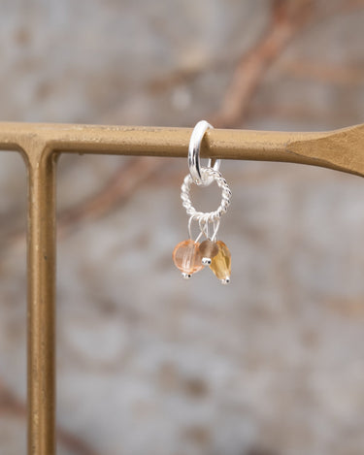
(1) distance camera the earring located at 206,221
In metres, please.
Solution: 0.171 metres
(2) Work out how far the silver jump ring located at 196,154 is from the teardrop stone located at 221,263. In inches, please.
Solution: 1.1 inches
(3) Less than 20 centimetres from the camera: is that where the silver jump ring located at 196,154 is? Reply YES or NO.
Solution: YES
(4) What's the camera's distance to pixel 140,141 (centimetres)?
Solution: 15.7 centimetres
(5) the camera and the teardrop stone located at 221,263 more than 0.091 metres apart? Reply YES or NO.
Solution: YES
